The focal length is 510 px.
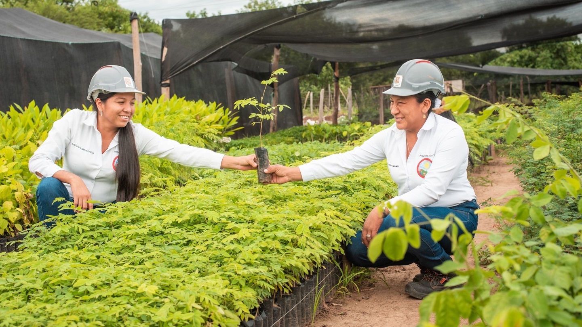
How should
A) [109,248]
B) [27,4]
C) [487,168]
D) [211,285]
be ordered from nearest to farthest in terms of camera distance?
[211,285] < [109,248] < [487,168] < [27,4]

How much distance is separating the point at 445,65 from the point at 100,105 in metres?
10.8

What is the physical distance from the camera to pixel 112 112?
12.1 ft

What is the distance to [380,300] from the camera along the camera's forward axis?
3469 mm

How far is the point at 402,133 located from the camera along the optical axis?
3506mm

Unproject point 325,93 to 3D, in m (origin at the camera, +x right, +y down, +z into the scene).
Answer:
(2.04, -4.19, 30.62)

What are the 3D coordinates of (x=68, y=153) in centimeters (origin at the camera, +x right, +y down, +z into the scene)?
(-166, -8, 382)

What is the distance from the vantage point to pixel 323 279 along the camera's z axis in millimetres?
3258

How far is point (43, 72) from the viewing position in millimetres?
10148

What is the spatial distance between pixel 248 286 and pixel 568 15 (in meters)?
7.38

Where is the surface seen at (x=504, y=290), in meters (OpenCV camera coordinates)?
(0.75, 0.45, 1.81)

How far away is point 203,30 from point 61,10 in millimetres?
21895

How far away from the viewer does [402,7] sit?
758 centimetres

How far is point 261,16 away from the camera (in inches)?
302

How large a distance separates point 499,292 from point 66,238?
2.52 metres

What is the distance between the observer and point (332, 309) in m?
3.32

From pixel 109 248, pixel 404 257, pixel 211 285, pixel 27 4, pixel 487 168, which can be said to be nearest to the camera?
pixel 211 285

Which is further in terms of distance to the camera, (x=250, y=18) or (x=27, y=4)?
(x=27, y=4)

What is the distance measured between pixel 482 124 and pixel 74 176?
7.08 m

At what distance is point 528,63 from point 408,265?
21.1 metres

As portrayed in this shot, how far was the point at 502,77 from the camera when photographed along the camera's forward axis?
639 inches

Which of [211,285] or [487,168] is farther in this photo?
[487,168]

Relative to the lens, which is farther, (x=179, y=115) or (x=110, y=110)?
(x=179, y=115)
